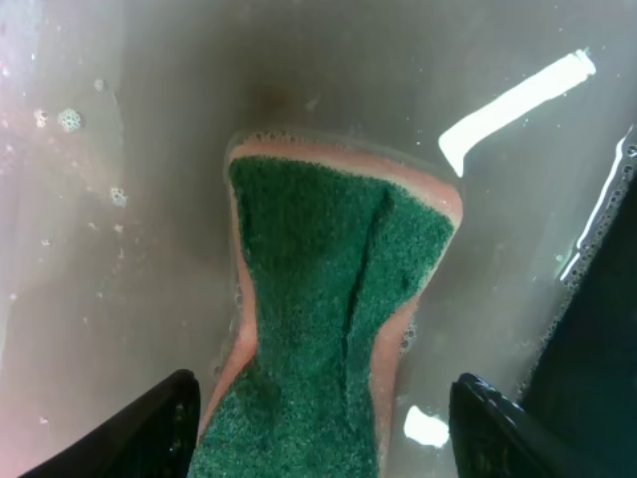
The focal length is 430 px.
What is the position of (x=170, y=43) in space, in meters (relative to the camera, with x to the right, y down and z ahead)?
(-0.036, -0.048, 0.106)

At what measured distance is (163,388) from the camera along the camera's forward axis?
0.267ft

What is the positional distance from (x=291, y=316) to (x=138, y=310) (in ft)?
0.188

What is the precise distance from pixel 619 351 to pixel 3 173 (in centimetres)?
16.2

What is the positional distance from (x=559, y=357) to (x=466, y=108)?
0.225 ft

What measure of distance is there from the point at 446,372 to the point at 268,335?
0.057 metres

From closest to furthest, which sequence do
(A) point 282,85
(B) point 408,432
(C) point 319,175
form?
1. (C) point 319,175
2. (A) point 282,85
3. (B) point 408,432

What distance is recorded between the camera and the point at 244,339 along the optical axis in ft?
0.323

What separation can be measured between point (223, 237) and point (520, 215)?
3.07 inches

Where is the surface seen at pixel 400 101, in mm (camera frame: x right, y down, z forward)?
(20, -33, 105)

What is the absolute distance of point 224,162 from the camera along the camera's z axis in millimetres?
113

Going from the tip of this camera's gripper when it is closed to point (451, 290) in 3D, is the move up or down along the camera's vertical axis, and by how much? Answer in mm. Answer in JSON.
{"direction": "up", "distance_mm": 20}

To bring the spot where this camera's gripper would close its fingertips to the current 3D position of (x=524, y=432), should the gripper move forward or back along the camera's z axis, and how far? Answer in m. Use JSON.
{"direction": "back", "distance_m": 0.029}

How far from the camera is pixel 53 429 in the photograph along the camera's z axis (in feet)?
0.457

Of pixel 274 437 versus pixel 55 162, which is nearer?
pixel 274 437

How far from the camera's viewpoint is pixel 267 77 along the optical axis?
10.6cm

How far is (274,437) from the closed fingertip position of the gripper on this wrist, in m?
0.015

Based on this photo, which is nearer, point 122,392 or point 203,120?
point 203,120

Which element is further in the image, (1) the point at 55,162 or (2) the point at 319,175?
(1) the point at 55,162

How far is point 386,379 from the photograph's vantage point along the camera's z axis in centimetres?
10.5

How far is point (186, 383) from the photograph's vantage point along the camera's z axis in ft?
0.287

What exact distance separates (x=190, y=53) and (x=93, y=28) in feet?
0.083

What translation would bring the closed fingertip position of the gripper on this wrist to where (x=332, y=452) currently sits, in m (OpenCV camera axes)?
(0.003, 0.014, 0.002)

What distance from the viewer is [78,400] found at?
136mm

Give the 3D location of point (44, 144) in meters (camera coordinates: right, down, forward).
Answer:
(-0.073, -0.025, 0.116)

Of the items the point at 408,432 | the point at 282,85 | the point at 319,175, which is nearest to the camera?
the point at 319,175

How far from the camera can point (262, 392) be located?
3.76 inches
